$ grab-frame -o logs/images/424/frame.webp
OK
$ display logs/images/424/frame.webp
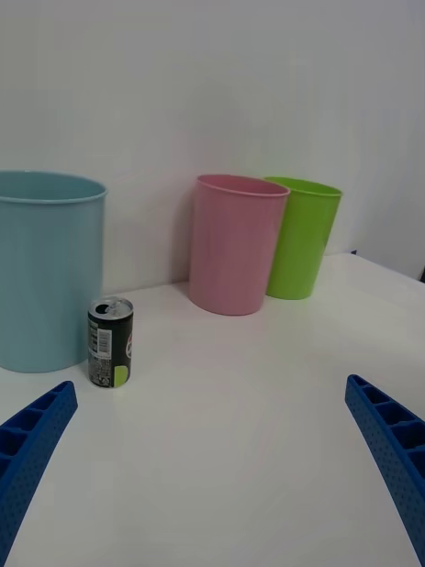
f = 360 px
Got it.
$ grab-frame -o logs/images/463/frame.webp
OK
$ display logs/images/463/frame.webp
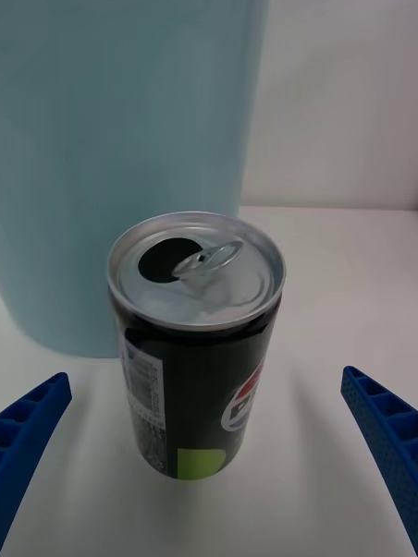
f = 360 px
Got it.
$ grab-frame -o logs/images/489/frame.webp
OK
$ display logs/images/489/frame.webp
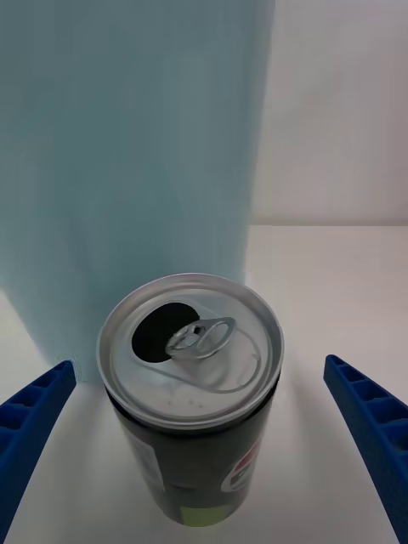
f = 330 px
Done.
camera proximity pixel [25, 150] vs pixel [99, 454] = Pixel [25, 150]
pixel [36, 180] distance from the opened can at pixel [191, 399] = 8 cm
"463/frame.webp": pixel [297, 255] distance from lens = 29 cm
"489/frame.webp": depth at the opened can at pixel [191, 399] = 8 cm
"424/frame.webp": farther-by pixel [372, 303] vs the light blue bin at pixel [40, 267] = 37 cm
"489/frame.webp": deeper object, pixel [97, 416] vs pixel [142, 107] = Pixel [97, 416]
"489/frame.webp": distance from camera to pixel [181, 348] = 10 cm
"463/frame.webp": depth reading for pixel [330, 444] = 17 cm
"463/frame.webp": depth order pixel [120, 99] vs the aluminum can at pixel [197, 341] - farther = Pixel [120, 99]
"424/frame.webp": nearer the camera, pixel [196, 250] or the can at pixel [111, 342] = The can at pixel [111, 342]
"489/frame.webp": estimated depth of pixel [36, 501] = 15 cm
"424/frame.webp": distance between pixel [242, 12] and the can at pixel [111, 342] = 56 cm
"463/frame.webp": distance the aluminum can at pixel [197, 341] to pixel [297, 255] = 21 cm
